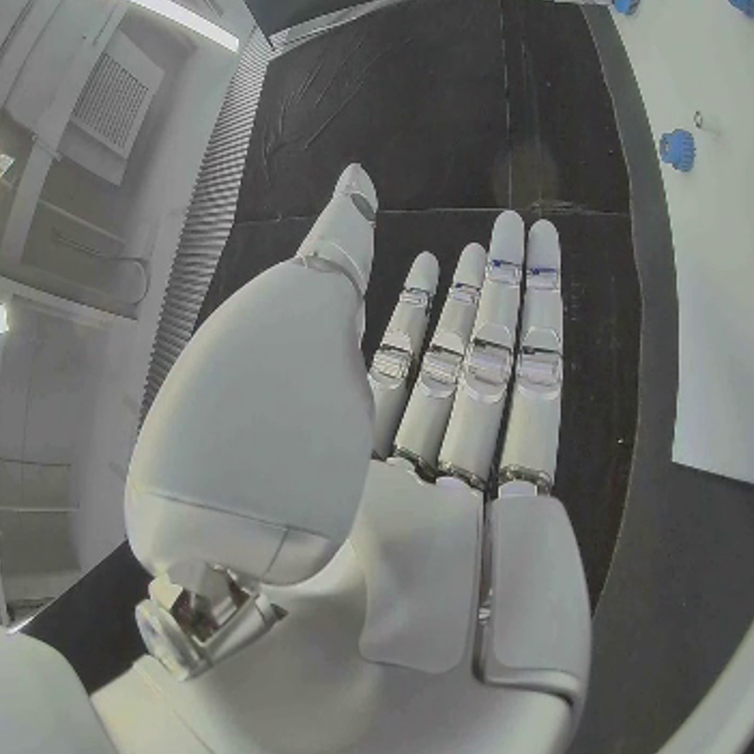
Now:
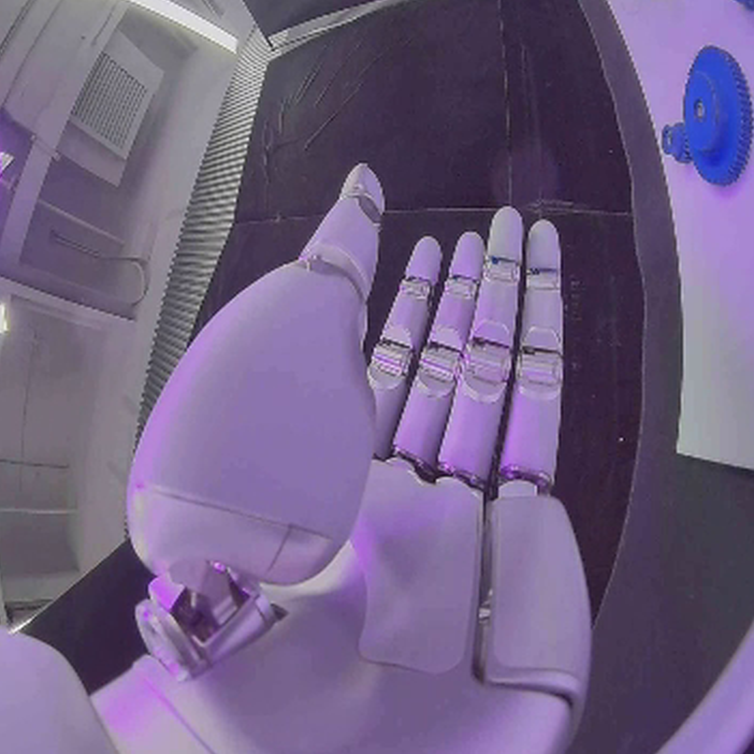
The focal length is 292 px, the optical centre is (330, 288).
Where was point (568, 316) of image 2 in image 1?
[567, 317]
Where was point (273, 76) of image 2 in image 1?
[274, 76]
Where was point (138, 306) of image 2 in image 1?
[139, 305]
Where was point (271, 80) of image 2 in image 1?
[272, 80]
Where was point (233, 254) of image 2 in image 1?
[233, 254]
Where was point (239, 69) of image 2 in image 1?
[239, 69]
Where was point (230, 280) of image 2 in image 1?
[231, 279]
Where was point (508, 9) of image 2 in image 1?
[508, 8]
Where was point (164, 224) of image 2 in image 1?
[165, 224]
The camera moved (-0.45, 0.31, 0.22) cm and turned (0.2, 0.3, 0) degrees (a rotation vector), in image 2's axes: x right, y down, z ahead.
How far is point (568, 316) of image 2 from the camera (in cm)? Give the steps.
Same point in image 1: (567, 317)
Lens distortion: too large to triangulate
Depth ≈ 49.3 cm
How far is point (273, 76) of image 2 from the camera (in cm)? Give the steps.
Same point in image 1: (274, 76)
Lens distortion: too large to triangulate
Depth ≈ 136.3 cm
